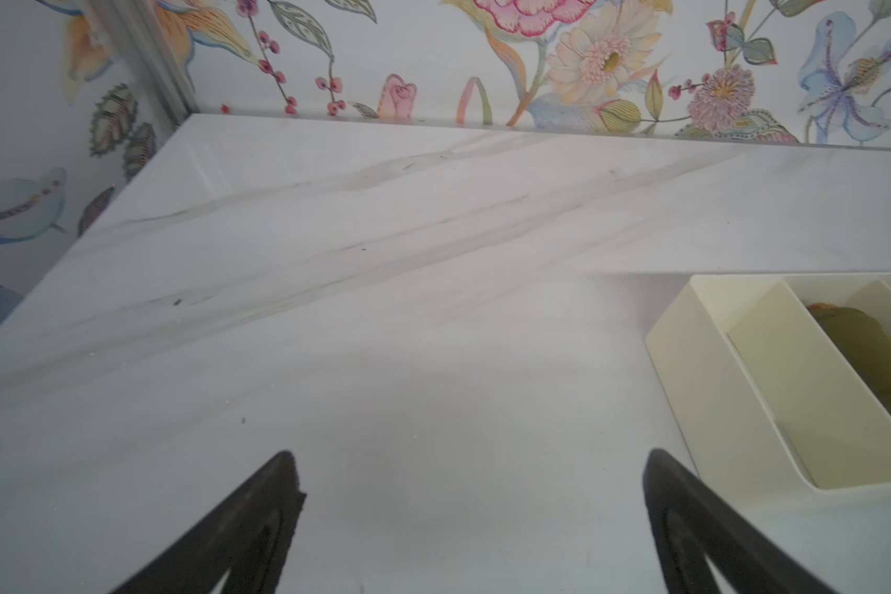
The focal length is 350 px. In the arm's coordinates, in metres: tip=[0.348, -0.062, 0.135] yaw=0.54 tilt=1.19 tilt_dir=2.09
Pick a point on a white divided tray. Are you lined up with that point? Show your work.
White divided tray: at (786, 392)
Going straight down, the gripper lands at: (452, 542)
Gap right in the picture: about 0.217 m
Gap up in the picture: about 0.073 m
Picture right, in the arm's axes = (cos(yaw), sin(yaw)) = (cos(0.54), sin(0.54)) = (0.858, 0.514)
Picture up, in the arm's axes = (-sin(yaw), cos(yaw)) = (-0.514, 0.858)
Move = gap right * picture right + gap up * picture up = 0.217 * (0.858, 0.514) + 0.073 * (-0.514, 0.858) = (0.149, 0.174) m
Target = tip + move = (0.348, -0.062) + (0.149, 0.174) = (0.497, 0.112) m
Length of the move = sqrt(0.149^2 + 0.174^2) = 0.229 m
Lined up (within 0.02 m)? 0.229 >= 0.02, so no
